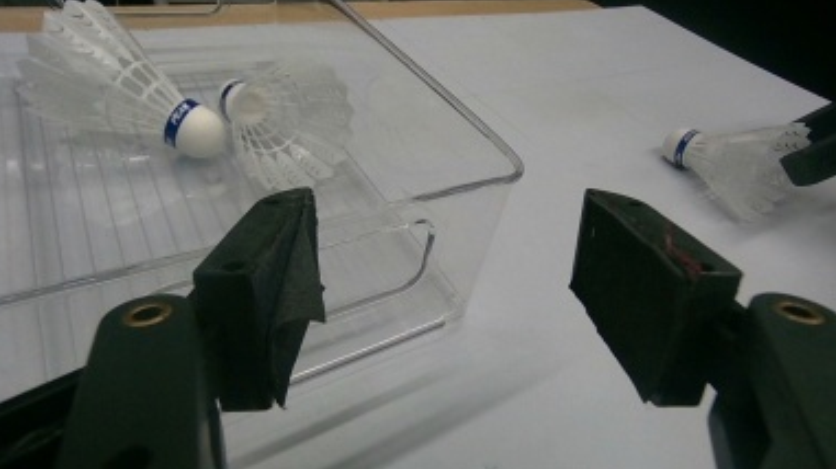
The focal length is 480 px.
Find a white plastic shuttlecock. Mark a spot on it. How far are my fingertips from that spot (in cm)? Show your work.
Where the fingertips would meet: pixel (445, 234), depth: about 10.8 cm
White plastic shuttlecock: pixel (731, 161), depth: about 29.6 cm
Forward = object depth - fingertip depth = 29.6 - 10.8 = 18.8 cm
Right of the fingertips: about 18.7 cm
Down from the fingertips: about -5.4 cm
Total distance = sqrt(forward^2 + right^2 + down^2) = sqrt(18.8^2 + 18.7^2 + (-5.4)^2) = 27.1 cm
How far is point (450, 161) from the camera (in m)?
0.194
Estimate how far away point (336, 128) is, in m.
0.251
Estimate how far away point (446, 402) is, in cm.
17.7
